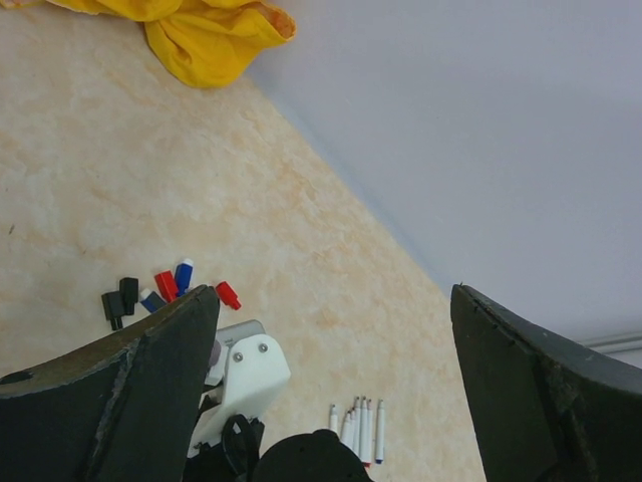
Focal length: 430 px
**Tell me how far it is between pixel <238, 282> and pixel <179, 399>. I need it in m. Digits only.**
0.39

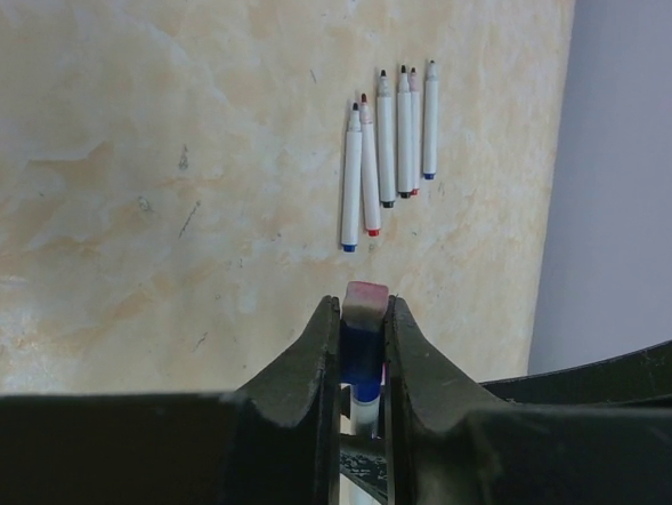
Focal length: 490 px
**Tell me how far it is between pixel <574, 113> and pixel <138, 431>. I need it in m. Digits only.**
0.79

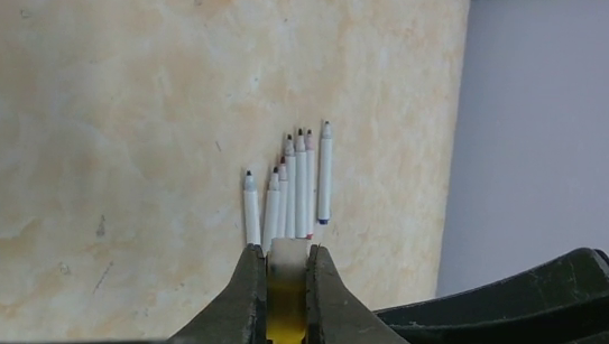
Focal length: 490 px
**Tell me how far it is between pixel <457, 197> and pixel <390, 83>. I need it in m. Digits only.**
0.34

